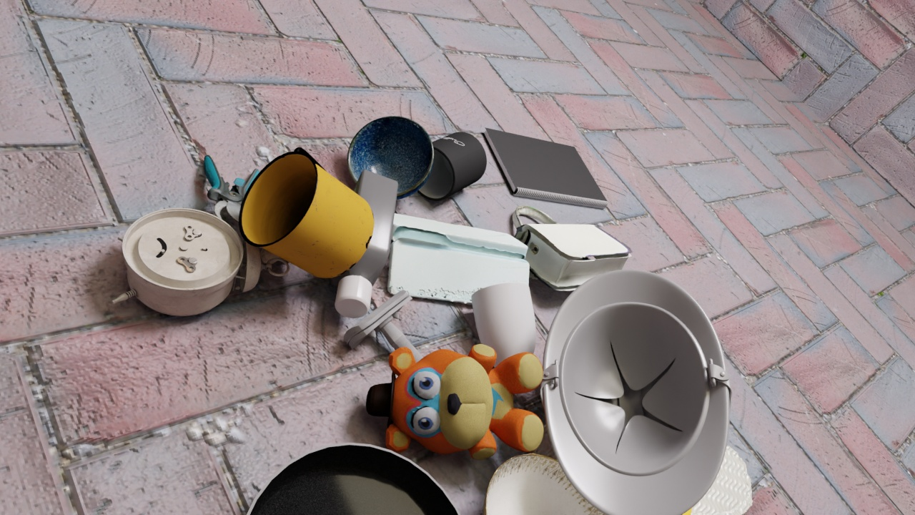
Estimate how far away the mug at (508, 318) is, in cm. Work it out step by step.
Edges: (496, 284), (509, 357)
Real size ≈ 8.9 cm
Size in pixels = √((509 - 496)² + (357 - 284)²) = 74 px
Focal length ≈ 660 px
Distance from the camera = focal length × real size / size in pixels = 660 × 8.9 / 74 = 79.4 cm
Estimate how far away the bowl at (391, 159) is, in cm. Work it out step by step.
Edges: (347, 157), (433, 157)
Real size ≈ 11.4 cm
Size in pixels = 433 - 347 = 86 px
Distance from the camera = focal length × real size / size in pixels = 660 × 11.4 / 86 = 87.5 cm
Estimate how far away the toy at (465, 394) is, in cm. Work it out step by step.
Edges: (369, 389), (539, 385)
Real size ≈ 16.9 cm
Size in pixels = √((539 - 369)² + (389 - 385)²) = 170 px
Distance from the camera = focal length × real size / size in pixels = 660 × 16.9 / 170 = 65.6 cm
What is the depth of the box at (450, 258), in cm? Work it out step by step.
Edges: (390, 255), (529, 277)
Real size ≈ 18.1 cm
Size in pixels = √((529 - 390)² + (277 - 255)²) = 141 px
Distance from the camera = focal length × real size / size in pixels = 660 × 18.1 / 141 = 84.7 cm
